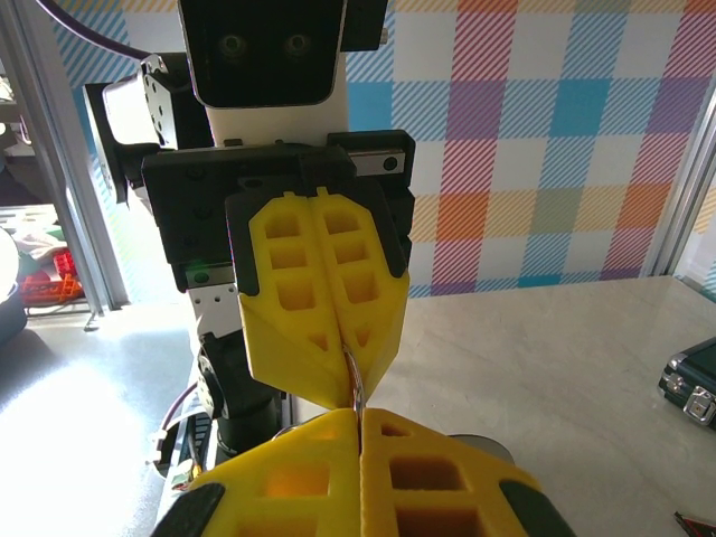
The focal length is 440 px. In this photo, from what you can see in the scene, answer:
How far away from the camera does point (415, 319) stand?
694 mm

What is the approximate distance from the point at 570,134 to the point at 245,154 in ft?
2.308

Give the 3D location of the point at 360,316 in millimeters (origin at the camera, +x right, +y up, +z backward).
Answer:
(2, -13, -121)

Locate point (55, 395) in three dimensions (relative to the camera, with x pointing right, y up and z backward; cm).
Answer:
(-37.6, -15.9, -55.1)

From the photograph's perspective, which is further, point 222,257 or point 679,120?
point 679,120

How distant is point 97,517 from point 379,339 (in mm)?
444

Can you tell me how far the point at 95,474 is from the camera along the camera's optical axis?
453mm

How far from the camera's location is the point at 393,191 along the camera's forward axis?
185mm

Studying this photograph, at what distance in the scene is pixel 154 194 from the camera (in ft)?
0.481

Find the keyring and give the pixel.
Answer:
(357, 387)

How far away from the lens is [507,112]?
67.5 cm

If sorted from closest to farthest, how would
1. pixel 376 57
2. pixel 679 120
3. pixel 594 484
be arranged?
pixel 594 484
pixel 376 57
pixel 679 120

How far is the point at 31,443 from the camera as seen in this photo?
48.8cm

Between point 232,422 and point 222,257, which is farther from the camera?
point 232,422

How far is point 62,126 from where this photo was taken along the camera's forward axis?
589mm

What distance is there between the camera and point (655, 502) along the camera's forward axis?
42.4cm

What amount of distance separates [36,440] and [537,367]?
620mm

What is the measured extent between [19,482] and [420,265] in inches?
24.27
